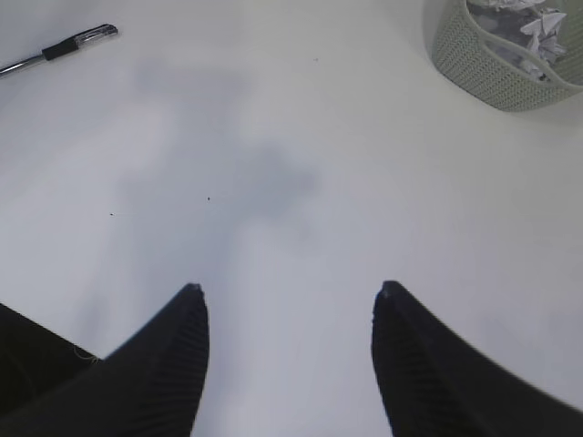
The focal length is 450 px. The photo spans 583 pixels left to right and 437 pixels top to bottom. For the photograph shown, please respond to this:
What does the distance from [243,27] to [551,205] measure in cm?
36.1

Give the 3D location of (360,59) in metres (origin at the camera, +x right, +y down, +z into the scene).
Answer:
(0.069, -0.147, 0.465)

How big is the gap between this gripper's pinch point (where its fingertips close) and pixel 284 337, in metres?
0.283

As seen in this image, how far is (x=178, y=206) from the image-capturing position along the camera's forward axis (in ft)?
1.311

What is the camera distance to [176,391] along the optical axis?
0.292ft

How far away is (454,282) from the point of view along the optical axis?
42.4 centimetres

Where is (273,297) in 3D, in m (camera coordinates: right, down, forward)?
(-0.017, 0.085, 0.395)

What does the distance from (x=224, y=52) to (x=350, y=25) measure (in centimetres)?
13.6

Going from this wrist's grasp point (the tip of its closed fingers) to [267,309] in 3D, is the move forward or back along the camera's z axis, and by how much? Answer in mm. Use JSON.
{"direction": "forward", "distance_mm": 270}

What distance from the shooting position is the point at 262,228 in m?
0.407

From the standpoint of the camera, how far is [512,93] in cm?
43.1

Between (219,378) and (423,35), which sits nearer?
(219,378)

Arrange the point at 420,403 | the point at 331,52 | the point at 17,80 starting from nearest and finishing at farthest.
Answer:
the point at 420,403 < the point at 17,80 < the point at 331,52

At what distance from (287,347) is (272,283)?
0.056 m

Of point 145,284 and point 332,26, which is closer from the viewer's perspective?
point 145,284

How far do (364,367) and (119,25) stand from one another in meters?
0.390

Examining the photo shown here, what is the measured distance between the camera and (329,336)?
1.294 ft

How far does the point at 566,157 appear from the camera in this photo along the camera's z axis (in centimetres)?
47.7

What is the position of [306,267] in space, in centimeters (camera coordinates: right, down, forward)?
(1.2, 6.0, 40.5)

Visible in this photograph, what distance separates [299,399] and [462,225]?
22.4cm

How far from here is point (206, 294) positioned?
38.7 centimetres

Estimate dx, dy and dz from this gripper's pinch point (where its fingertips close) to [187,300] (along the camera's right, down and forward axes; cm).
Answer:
(-2.3, -0.2, -1.8)

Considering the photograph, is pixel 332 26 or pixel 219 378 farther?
pixel 332 26

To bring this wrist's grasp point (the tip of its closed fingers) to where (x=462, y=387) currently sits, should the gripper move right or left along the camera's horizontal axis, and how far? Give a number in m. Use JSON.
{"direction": "right", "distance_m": 0.028}

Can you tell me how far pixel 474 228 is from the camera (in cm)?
44.1

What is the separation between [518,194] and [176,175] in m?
0.340

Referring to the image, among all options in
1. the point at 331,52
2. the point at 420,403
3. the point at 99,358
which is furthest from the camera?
the point at 331,52
